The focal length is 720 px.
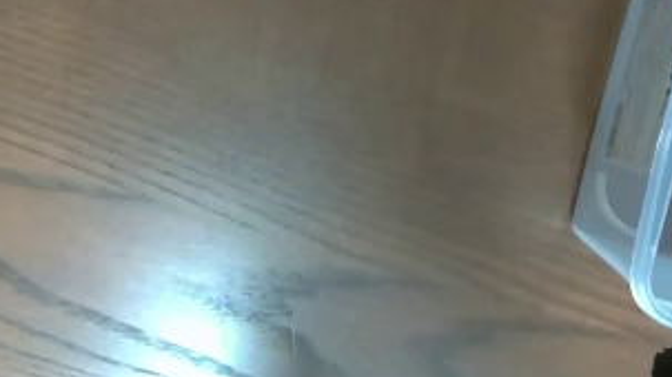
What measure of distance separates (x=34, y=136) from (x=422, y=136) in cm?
19.3

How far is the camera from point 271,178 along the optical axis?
0.361 metres

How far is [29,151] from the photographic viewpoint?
0.352 m

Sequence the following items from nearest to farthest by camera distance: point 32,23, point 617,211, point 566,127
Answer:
point 617,211, point 32,23, point 566,127

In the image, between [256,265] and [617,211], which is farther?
[256,265]

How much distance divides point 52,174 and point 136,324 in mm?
87

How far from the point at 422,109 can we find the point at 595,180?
0.091 meters

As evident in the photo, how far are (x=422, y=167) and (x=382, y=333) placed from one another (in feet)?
0.288

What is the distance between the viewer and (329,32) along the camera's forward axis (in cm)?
35.0

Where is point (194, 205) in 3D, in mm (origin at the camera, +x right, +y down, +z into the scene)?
(-71, 8, 361)

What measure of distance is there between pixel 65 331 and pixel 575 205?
0.267m

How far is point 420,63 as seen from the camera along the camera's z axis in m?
0.355

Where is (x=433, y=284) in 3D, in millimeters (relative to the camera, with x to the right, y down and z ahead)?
(49, 48, 374)

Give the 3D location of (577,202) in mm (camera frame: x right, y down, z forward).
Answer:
(121, 7, 369)

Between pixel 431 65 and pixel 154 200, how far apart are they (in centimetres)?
15.4

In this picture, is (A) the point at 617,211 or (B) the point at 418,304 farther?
(B) the point at 418,304

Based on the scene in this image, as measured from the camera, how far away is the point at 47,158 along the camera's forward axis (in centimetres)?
35.3

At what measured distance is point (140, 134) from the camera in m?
0.353

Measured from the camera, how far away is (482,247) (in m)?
0.373

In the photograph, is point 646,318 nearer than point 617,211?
No

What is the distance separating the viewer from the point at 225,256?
366mm

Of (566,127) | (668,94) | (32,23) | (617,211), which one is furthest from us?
(566,127)

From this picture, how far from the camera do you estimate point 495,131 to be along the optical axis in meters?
0.363
